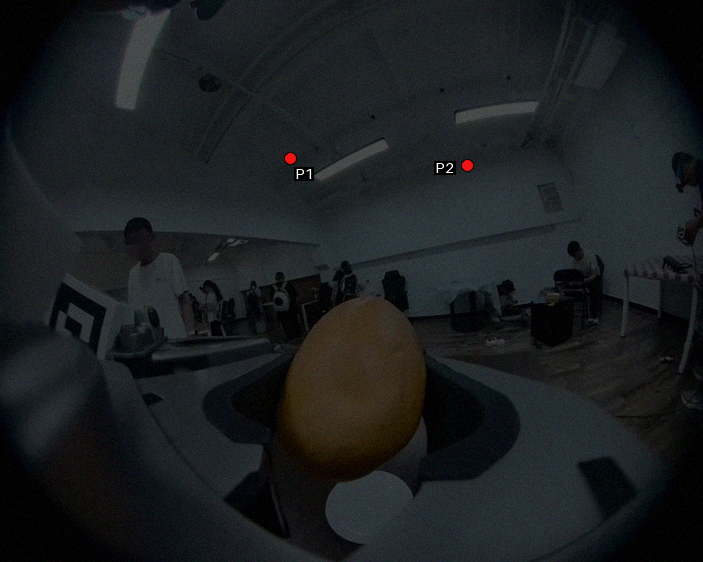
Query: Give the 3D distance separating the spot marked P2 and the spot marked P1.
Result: ~11.7 feet
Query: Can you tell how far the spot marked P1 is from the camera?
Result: ~9.1 feet
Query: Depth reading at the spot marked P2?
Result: ~8.7 feet
